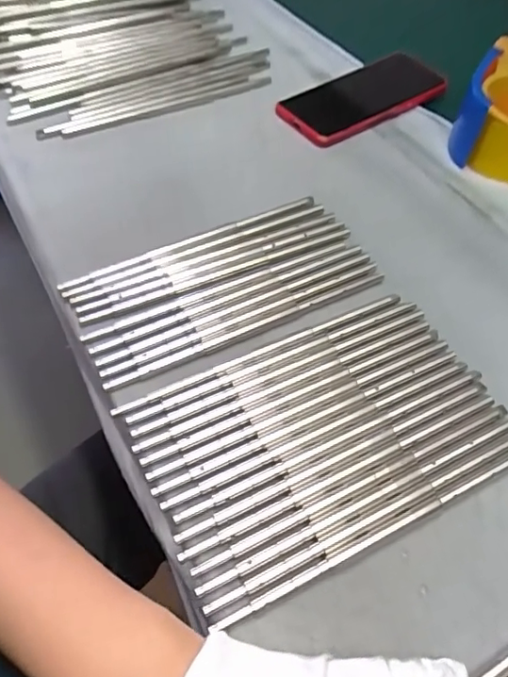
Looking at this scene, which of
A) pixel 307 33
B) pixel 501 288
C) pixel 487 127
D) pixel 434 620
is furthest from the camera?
pixel 307 33

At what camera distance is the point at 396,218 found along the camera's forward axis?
447mm

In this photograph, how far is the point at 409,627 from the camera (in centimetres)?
27.4

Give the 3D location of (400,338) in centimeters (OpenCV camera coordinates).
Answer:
(10.1, 0.0, 38.0)

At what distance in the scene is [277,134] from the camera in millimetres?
543

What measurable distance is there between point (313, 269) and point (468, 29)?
74.1 cm

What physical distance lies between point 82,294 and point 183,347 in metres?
0.089

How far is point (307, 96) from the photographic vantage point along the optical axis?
1.840 feet

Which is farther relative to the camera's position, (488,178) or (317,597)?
(488,178)

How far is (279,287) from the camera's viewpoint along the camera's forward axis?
41.2cm

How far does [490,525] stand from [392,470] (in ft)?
0.201

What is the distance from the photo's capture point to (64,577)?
9.42 inches

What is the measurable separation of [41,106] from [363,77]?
311mm

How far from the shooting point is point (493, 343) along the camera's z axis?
37.6 centimetres

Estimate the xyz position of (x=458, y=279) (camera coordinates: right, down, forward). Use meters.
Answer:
(0.150, -0.043, 0.405)

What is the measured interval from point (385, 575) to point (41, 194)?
41.3cm

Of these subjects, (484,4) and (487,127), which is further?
(484,4)

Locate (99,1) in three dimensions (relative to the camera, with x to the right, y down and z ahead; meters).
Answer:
(-0.164, -0.359, 0.630)

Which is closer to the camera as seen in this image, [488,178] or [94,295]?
[94,295]

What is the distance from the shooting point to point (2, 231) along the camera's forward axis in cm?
145.6

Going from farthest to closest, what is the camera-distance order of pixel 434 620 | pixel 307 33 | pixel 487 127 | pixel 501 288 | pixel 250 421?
pixel 307 33
pixel 487 127
pixel 501 288
pixel 250 421
pixel 434 620

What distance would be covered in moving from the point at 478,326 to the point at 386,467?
13.2cm

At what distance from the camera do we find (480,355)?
1.215 ft
